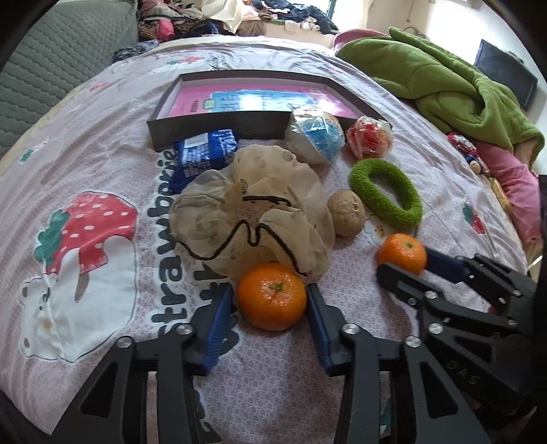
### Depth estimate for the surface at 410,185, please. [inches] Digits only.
6.8

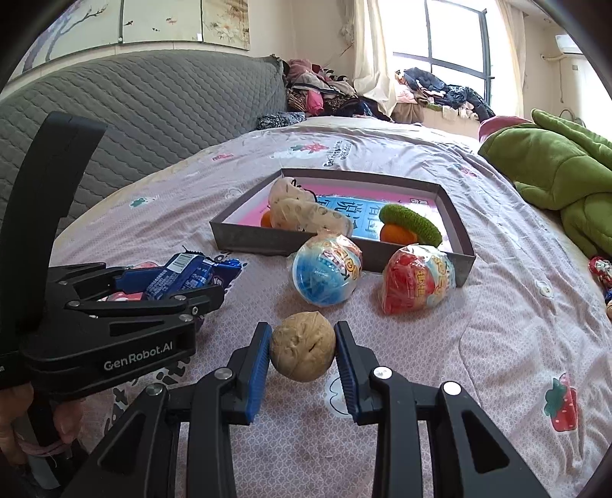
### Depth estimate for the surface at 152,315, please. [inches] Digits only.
3.9

